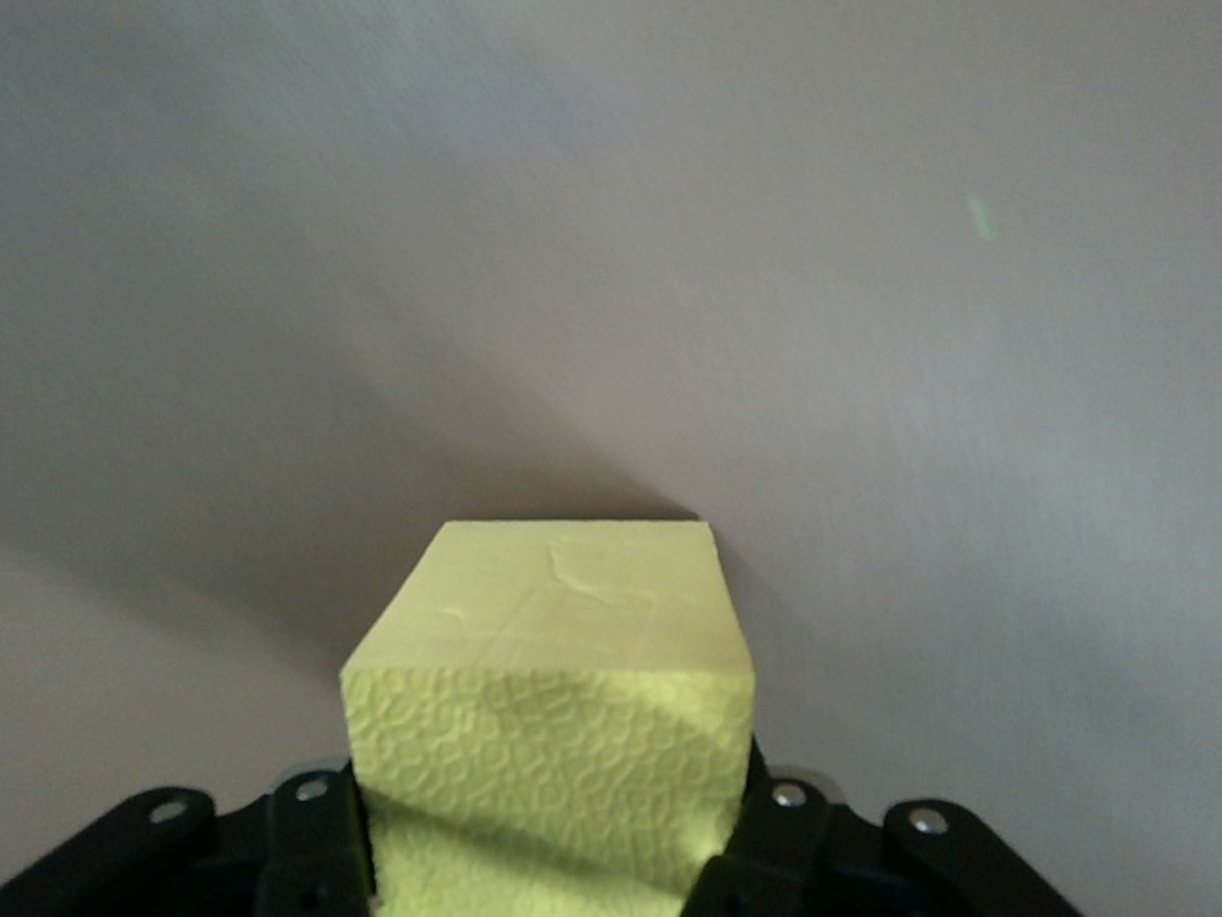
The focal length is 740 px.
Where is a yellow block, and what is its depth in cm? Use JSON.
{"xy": [548, 692], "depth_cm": 10.9}
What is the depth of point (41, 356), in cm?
16.1
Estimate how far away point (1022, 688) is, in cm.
17.7
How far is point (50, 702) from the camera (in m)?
0.183
